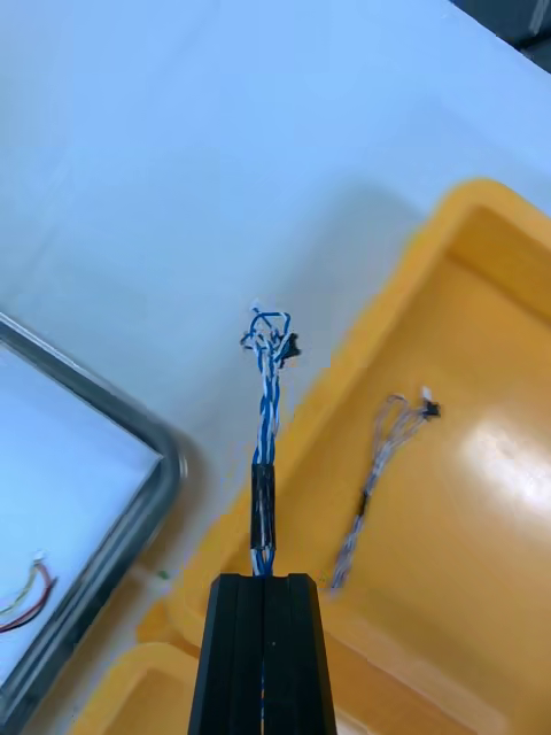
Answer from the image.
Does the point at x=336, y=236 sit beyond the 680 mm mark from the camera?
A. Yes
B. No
B
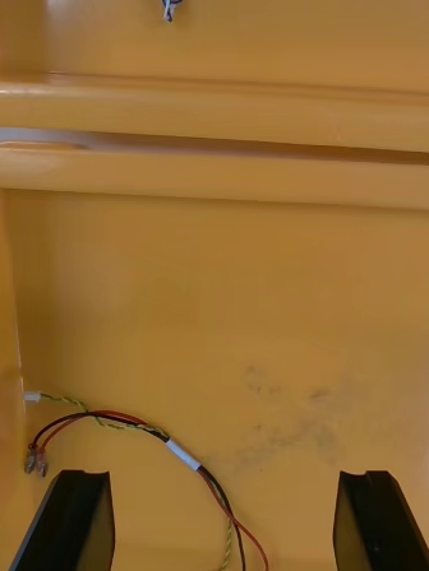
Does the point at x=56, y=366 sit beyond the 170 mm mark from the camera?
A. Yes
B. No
A
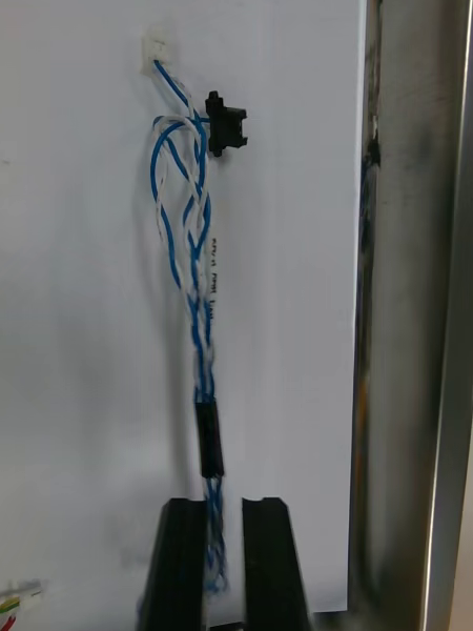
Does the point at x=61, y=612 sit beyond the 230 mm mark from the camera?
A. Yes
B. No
B
